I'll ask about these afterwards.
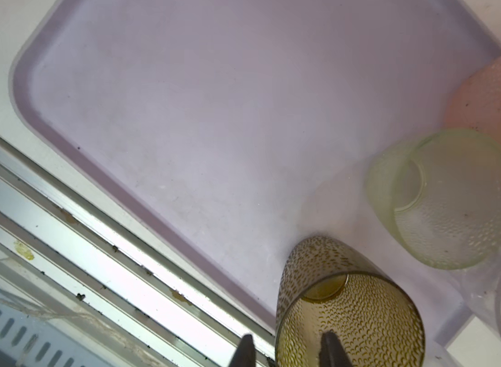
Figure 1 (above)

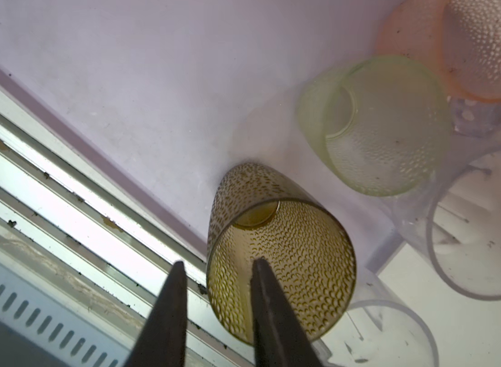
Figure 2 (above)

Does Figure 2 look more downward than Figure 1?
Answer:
Yes
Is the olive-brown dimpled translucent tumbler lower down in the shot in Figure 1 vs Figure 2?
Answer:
Yes
